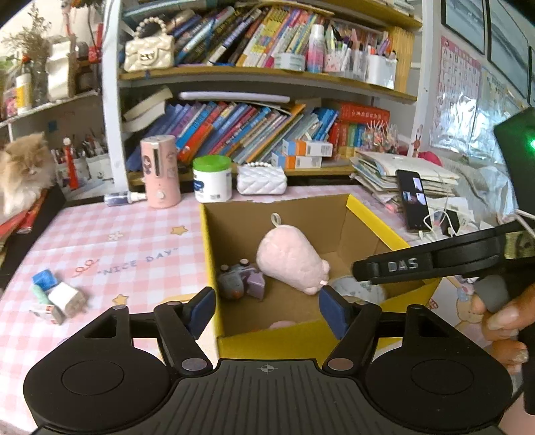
Input: Tell me the width of the fluffy pink plush toy in the real world. Give it in meters. Tell me briefly.
Output: Measured across, the fluffy pink plush toy comes to 0.068m.
Input: how long the fluffy pink plush toy is, in meters? Tell me briefly.
Output: The length of the fluffy pink plush toy is about 0.102m.
